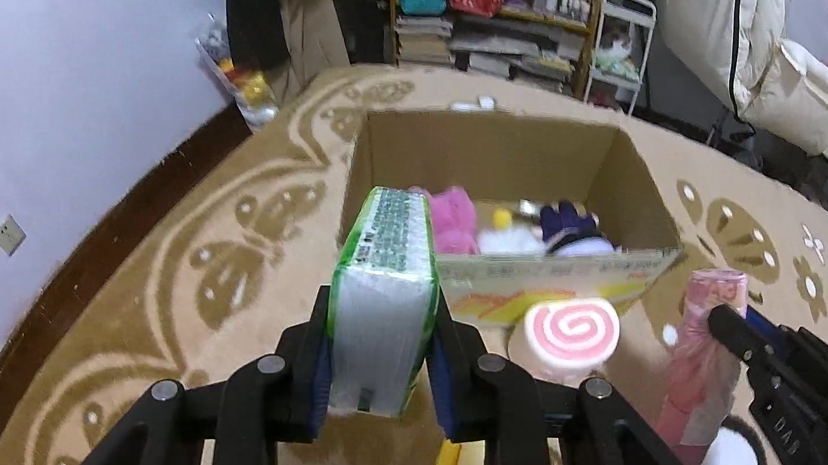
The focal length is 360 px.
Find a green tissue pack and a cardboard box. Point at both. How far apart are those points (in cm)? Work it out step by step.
Green tissue pack: pixel (386, 285), depth ≈ 8.4 cm
Cardboard box: pixel (640, 180), depth ≈ 24.6 cm
Gap in the image plane ≈ 22.4 cm
Depth gap = 24.6 - 8.4 = 16.2 cm
Distance = √(gap in the image plane² + depth gap²) = √(22.4² + 16.2²) = 27.6 cm
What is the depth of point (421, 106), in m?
0.531
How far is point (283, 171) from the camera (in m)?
0.443
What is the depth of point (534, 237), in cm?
27.0
